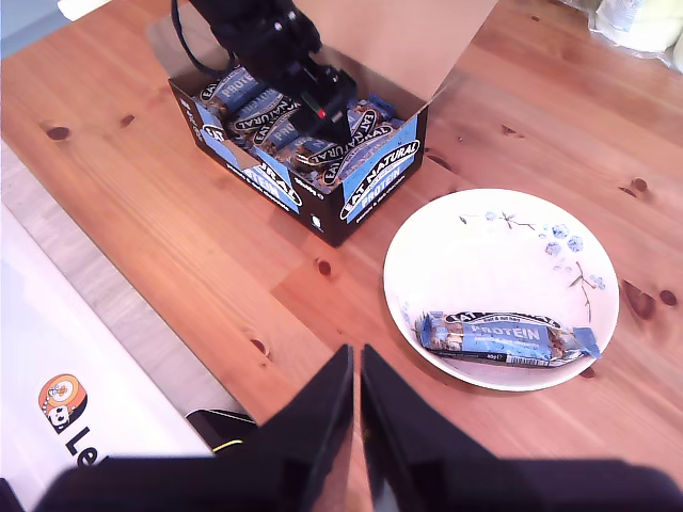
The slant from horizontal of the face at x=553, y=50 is 0°.
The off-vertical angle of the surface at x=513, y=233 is 75°.
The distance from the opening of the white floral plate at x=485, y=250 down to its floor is 2.8 cm.
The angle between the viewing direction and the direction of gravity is 32°.
